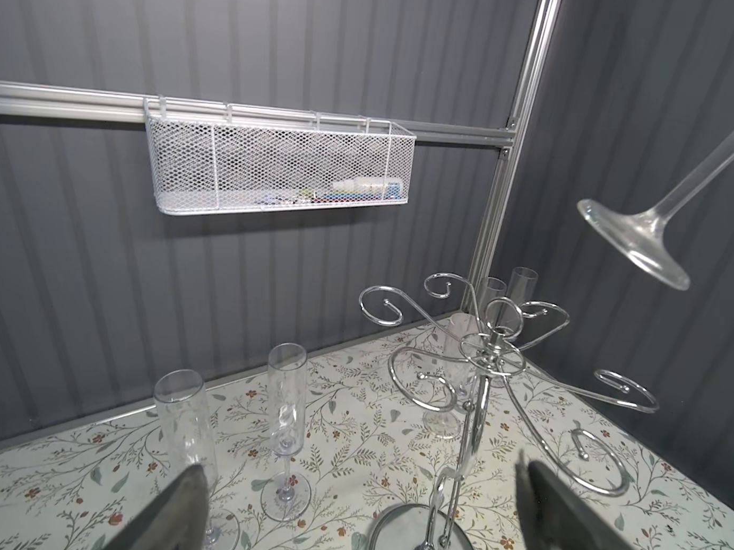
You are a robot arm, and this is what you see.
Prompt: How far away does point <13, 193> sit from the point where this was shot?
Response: 45.3 cm

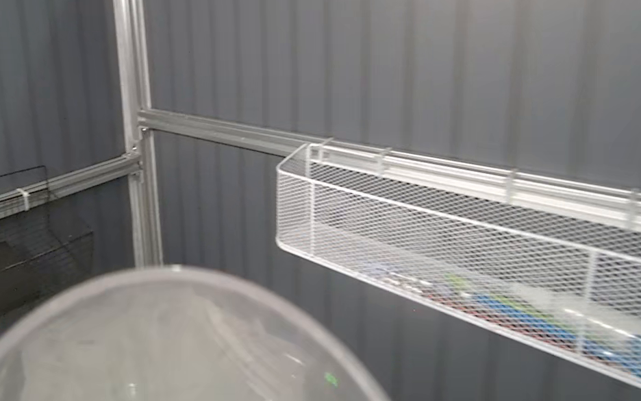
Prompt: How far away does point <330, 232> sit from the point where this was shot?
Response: 62.3 cm

